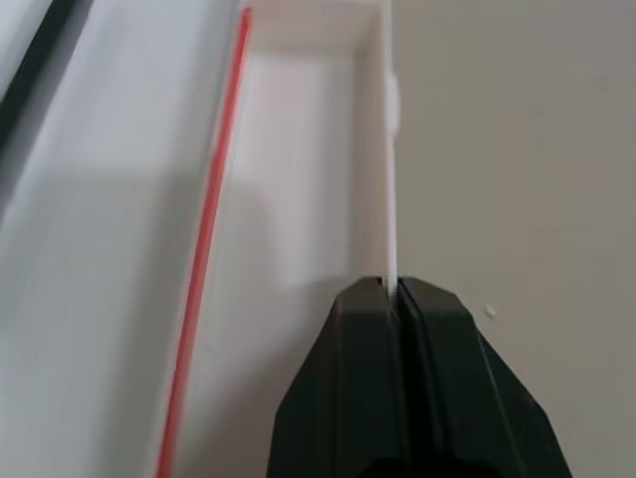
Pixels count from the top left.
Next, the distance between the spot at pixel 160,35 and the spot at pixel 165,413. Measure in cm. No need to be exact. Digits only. 10
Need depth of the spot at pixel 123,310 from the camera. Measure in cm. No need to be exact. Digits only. 11
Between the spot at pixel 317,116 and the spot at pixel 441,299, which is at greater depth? spot at pixel 317,116
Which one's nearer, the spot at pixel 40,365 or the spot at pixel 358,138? spot at pixel 40,365
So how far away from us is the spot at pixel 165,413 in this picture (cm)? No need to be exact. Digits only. 9
